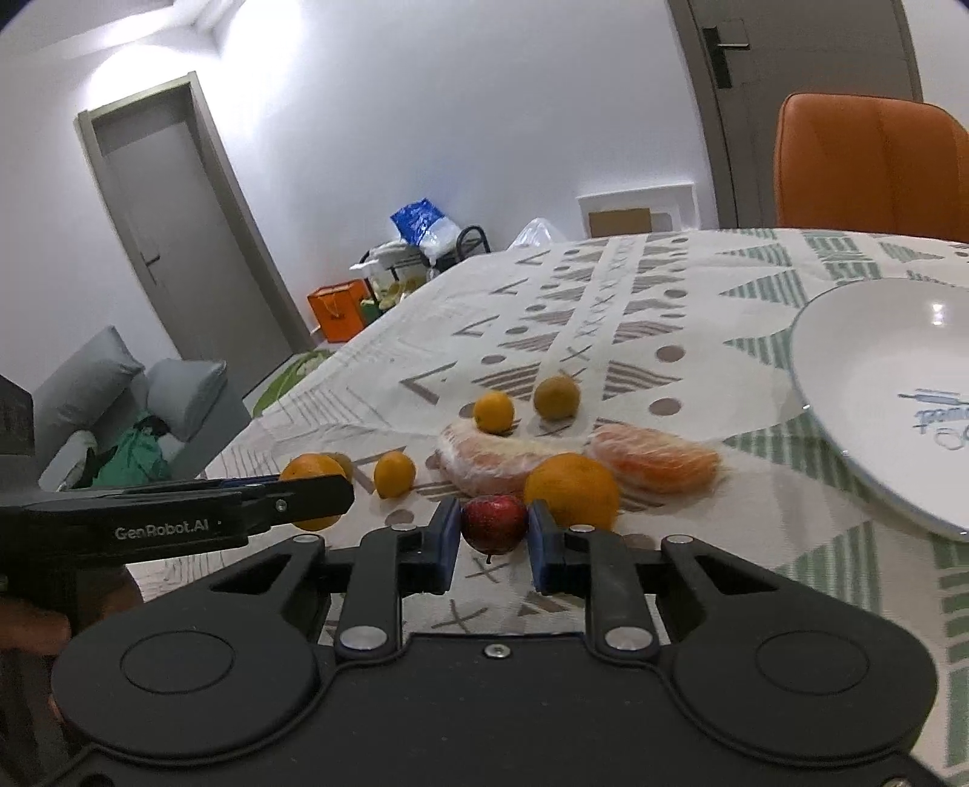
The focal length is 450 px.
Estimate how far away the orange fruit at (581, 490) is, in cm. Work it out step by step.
True size ≈ 3.9 cm
Endpoints: (524, 488), (619, 492)
Size in pixels = √((619 - 524)² + (492 - 488)²) = 95 px
Depth = focal length · true size / size in pixels = 450 · 3.9 / 95 = 18.5 cm
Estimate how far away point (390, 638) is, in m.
0.06
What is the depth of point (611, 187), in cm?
153.0
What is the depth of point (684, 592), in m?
0.07
